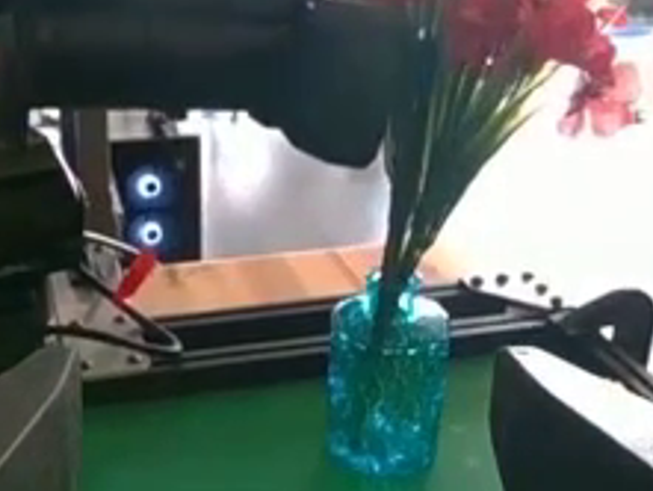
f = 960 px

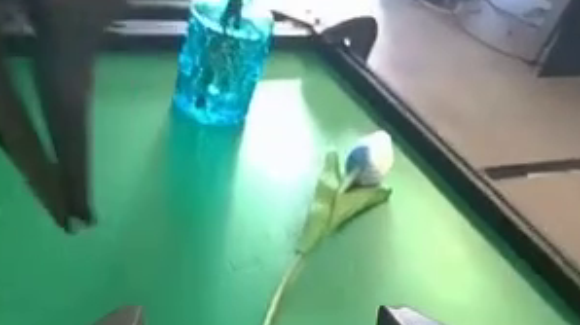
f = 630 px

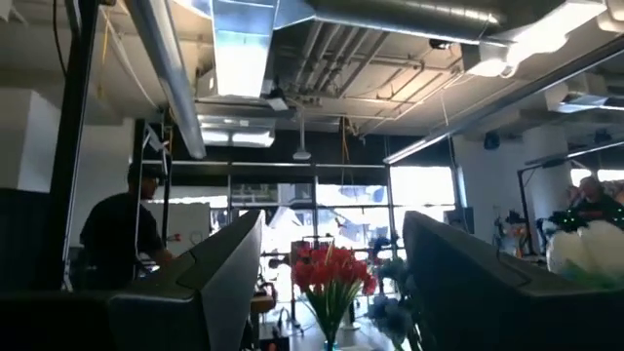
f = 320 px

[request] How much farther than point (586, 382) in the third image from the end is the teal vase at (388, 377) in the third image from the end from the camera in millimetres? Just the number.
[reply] 411
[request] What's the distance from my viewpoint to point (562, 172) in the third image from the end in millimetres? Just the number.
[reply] 3673
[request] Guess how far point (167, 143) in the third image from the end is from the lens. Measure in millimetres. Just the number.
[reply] 2154
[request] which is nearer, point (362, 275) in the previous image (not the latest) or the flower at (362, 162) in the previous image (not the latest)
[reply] point (362, 275) in the previous image (not the latest)
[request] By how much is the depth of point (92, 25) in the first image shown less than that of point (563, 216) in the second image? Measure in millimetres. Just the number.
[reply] 1877
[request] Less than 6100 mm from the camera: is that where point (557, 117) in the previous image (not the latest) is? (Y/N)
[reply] Y
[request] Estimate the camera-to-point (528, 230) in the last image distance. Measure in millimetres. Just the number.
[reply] 3344
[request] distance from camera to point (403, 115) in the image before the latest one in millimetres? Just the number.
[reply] 584
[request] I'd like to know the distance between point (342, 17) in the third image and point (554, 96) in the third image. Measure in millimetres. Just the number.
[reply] 2919
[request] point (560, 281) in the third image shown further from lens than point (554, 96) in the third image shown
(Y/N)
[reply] N
